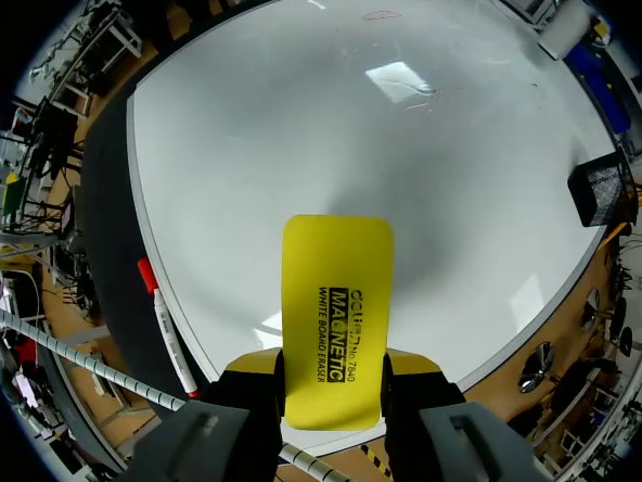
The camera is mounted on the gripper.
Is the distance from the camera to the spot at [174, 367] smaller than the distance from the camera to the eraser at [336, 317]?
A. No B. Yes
A
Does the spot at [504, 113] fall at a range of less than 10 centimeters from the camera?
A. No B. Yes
A
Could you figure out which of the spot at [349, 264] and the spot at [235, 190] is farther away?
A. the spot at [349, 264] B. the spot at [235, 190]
B
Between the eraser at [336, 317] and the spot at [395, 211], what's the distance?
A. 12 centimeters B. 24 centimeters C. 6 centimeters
A
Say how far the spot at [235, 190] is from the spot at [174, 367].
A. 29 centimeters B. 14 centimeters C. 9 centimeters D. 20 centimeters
D
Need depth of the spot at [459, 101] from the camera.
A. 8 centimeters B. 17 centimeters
B
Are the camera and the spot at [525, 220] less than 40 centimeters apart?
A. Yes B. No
A
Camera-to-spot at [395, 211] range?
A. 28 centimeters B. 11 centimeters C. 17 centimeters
C
